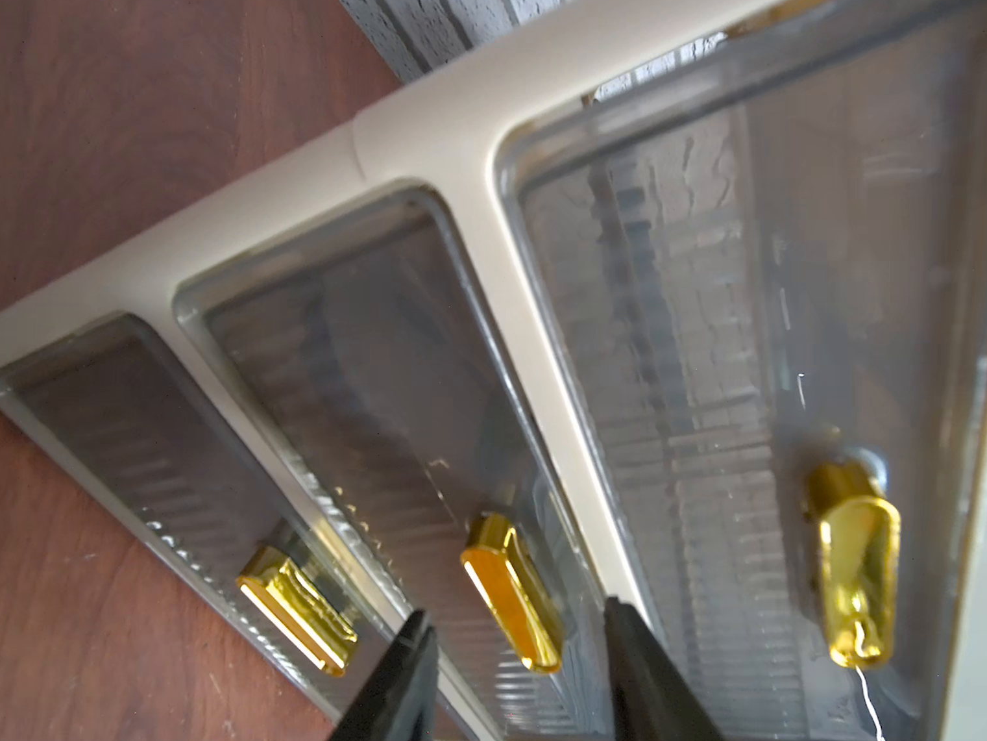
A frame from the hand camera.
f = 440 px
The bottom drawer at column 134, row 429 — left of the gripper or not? Yes.
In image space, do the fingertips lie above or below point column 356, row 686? Above.
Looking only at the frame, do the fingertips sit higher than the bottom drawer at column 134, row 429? No.
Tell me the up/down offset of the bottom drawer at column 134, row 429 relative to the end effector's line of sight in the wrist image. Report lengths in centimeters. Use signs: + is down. -2.3
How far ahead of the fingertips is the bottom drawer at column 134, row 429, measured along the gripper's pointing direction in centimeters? 3.3
